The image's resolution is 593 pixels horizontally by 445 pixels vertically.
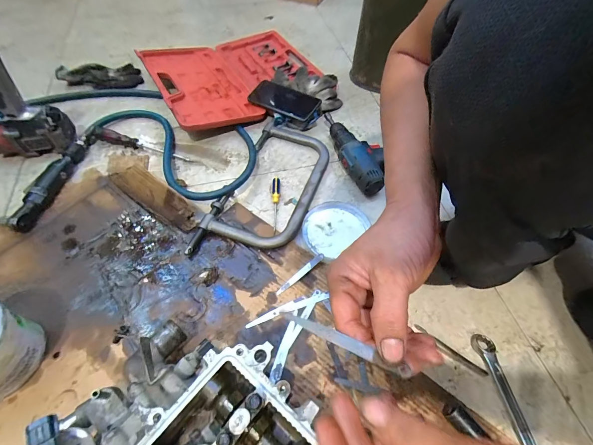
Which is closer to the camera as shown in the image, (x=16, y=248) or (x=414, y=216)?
(x=414, y=216)

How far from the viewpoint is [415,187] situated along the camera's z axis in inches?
9.46

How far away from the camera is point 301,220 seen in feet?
1.715

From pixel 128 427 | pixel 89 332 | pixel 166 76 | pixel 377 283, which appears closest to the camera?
pixel 377 283

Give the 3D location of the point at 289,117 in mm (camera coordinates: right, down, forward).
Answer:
(-16, -237, 658)

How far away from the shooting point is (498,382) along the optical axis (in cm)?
39.0

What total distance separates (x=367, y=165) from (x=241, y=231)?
0.270 metres

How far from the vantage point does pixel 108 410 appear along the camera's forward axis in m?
0.315

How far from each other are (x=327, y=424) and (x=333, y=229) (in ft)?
1.194

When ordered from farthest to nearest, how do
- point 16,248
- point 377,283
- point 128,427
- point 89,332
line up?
point 16,248
point 89,332
point 128,427
point 377,283

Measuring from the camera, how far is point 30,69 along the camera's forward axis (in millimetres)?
754

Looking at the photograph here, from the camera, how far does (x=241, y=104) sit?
682mm

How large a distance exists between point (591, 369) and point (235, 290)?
1.723 feet

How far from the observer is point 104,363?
1.314ft

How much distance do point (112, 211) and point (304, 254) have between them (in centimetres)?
36.2

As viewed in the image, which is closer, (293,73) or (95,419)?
(95,419)

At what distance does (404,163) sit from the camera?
0.267 meters

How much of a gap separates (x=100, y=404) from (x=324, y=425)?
278 millimetres

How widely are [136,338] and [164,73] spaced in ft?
1.958

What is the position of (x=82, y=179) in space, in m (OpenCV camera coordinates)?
(-0.424, -0.085, 0.575)

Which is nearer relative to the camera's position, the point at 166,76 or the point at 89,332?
the point at 89,332

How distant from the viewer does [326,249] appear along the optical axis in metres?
0.501

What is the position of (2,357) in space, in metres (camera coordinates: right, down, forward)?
(-0.340, 0.157, 0.336)
